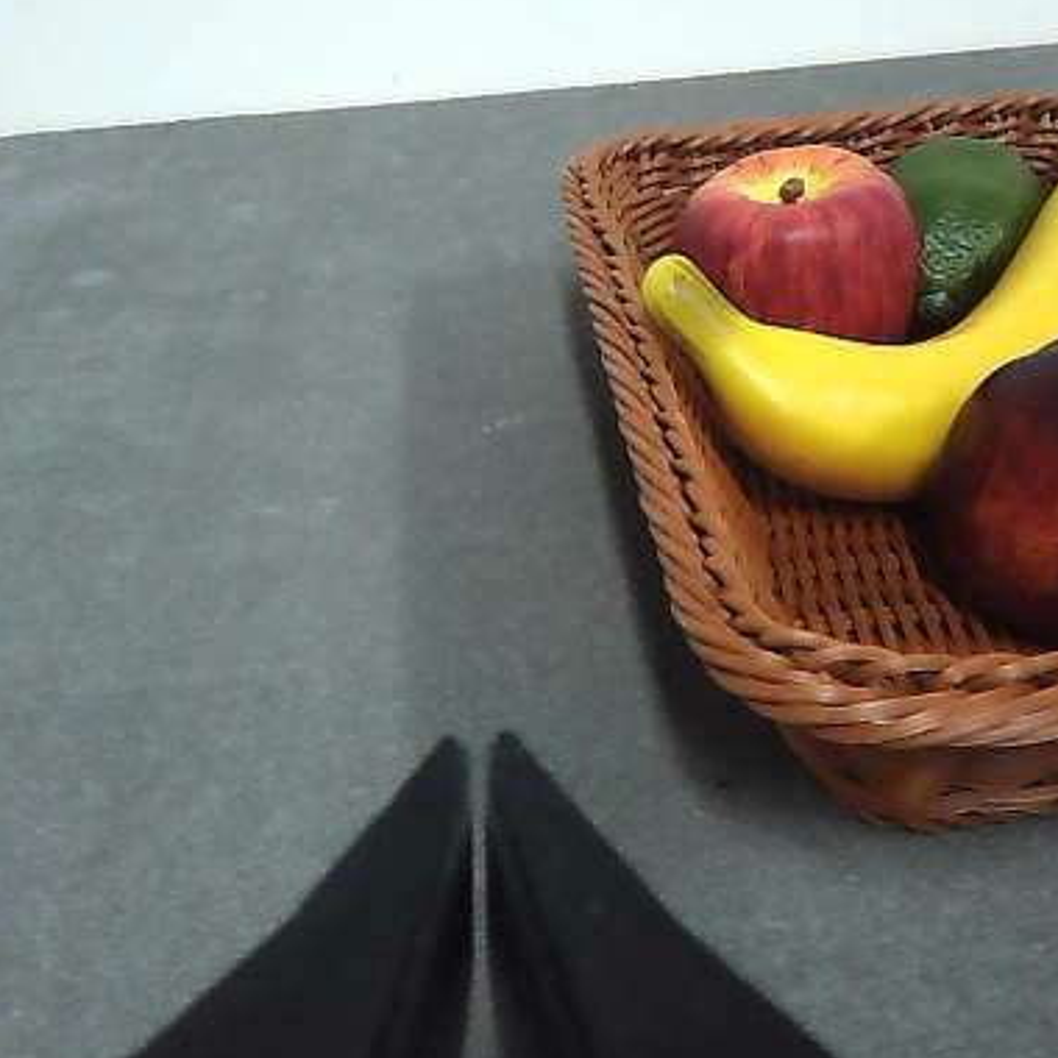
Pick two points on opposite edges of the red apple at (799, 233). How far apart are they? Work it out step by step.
Real size ~ 6.5 cm
Opposite edges: (684, 211), (917, 256)
Apparent size = sqrt((917 - 684)**2 + (256 - 211)**2) = 237 px
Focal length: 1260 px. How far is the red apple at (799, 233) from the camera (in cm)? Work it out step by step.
Depth = focal length * real size / apparent size = 1260 * 6.5 / 237 = 34.6 cm
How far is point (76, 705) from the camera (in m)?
0.31
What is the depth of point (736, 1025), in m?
0.07
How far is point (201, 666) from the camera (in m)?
0.32
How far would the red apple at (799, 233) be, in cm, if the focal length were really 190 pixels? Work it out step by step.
Depth = focal length * real size / apparent size = 190 * 6.5 / 237 = 5.2 cm
